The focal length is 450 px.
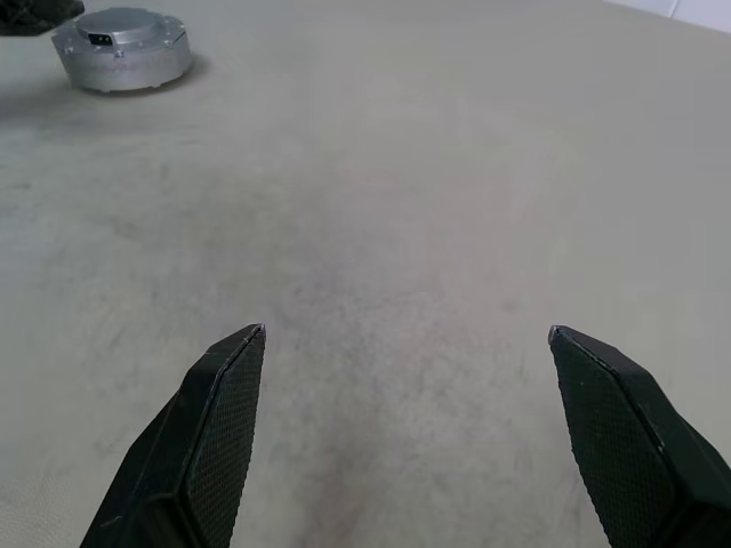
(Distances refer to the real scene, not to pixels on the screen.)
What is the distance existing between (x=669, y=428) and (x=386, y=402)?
0.328 ft

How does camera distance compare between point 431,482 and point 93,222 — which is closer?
point 431,482

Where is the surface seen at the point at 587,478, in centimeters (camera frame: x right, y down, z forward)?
(4.3, 3.8, 8.4)

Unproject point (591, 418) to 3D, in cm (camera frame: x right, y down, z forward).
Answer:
(4.3, 2.7, 8.3)

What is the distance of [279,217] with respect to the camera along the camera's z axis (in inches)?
9.03

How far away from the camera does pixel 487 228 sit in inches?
8.89

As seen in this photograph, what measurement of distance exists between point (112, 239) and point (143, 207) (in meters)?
0.026

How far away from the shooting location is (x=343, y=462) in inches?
5.62

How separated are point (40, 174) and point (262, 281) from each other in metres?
0.161

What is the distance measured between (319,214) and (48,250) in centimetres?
12.8

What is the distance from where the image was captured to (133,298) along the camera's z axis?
188mm

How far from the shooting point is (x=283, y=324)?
18.2 cm

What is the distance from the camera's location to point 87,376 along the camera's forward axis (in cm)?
16.0

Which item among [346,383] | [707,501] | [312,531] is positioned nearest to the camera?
[707,501]

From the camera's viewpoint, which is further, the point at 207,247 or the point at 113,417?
the point at 207,247

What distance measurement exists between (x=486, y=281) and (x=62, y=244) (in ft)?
0.645

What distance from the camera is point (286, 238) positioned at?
218 mm

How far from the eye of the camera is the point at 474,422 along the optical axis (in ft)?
0.502

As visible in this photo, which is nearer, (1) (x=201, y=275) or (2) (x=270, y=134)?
(1) (x=201, y=275)

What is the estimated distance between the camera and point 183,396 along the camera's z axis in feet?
0.244

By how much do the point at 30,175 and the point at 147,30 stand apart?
0.469 feet

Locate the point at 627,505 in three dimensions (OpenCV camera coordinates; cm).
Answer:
(4.3, 3.7, 7.2)

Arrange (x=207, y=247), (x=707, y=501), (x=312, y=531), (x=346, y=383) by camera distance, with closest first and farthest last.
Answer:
1. (x=707, y=501)
2. (x=312, y=531)
3. (x=346, y=383)
4. (x=207, y=247)
